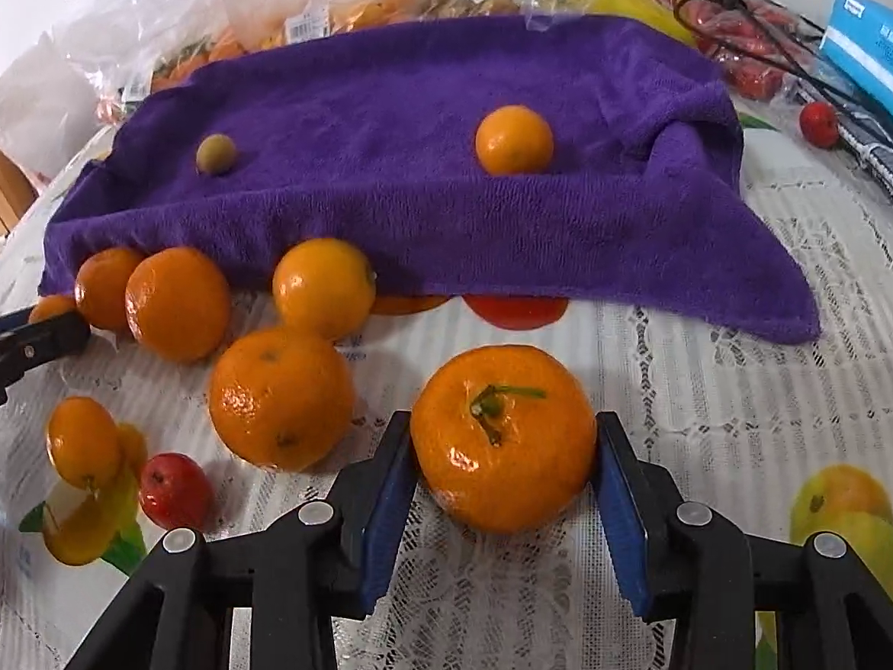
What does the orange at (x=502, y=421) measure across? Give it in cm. 4.0 cm.
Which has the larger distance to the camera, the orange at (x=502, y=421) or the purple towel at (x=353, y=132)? The purple towel.
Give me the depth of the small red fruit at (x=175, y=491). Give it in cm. 10.1 cm.
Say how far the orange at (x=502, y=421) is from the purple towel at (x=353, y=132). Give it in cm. 20.7 cm.
